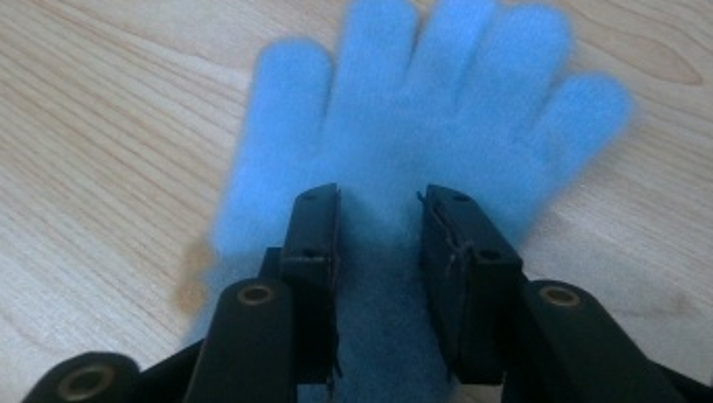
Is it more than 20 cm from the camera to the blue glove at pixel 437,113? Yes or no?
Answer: No.
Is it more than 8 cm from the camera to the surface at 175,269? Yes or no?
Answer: Yes.
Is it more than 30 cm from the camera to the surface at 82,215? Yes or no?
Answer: No.
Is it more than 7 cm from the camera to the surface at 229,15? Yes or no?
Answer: Yes.
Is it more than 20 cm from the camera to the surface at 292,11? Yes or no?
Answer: No.
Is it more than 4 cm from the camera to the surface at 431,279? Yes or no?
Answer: Yes.
